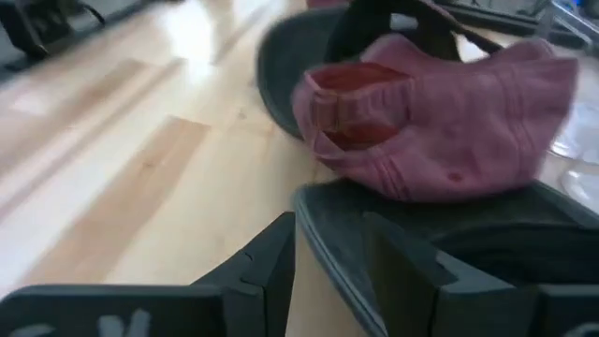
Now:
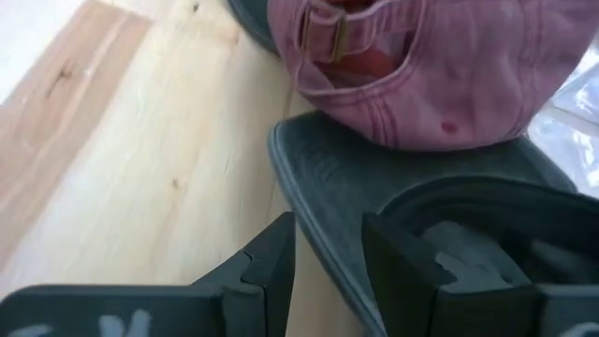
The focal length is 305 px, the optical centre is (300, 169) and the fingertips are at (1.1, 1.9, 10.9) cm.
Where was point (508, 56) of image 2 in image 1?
[495, 113]
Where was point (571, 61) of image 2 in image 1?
[559, 112]
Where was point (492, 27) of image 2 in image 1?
[475, 94]
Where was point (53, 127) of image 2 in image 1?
[135, 200]
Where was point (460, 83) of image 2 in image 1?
[457, 139]
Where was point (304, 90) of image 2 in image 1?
[319, 155]
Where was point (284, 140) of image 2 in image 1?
[306, 198]
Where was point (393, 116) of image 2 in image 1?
[398, 170]
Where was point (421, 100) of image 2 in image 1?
[425, 157]
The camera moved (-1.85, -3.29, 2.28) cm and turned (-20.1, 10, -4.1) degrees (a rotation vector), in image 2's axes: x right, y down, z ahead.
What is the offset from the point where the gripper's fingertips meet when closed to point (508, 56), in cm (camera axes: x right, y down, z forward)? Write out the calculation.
Same point in image 1: (495, 113)
Lens distortion: small
Corrected for the turn = (495, 113) rotated by (20.1, -10, 4.1) degrees = (452, 15)
Shift in x = 452 - 508 = -56 px
Pixels from centre = 452 - 300 = 152 px
Depth = (focal length · move right - pixels from centre · move ahead) / shift = (305 · (-1.85) - 152 · 2.28) / (-56) = (-564.25 - 346.56) / (-56) = -910.81 / (-56) = 16.3 cm
Right of the camera ≈ 11.3 cm
Down from the camera ≈ -6.1 cm
Offset = (right, down, depth) - fingertips = (11.3, -6.1, 16.3) - (1.1, 1.9, 10.9) = (10.2, -8.0, 5.4) cm
Is that point where the fingertips would close? no
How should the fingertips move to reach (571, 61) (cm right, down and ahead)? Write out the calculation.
Same point in image 1: (559, 112)
Lens distortion: small
Corrected for the turn = (559, 112) rotated by (20.1, -10, 4.1) degrees = (509, 22)
Shift in x = 509 - 571 = -62 px
Pixels from centre = 509 - 300 = 209 px
Depth = (focal length · move right - pixels from centre · move ahead) / shift = (305 · (-1.85) - 209 · 2.28) / (-62) = (-564.25 - 476.52) / (-62) = -1040.77 / (-62) = 16.8 cm
Right of the camera ≈ 15.1 cm
Down from the camera ≈ -6.0 cm
Offset = (right, down, depth) - fingertips = (15.1, -6.0, 16.8) - (1.1, 1.9, 10.9) = (14.0, -7.9, 5.9) cm
Is that point where the fingertips would close? no
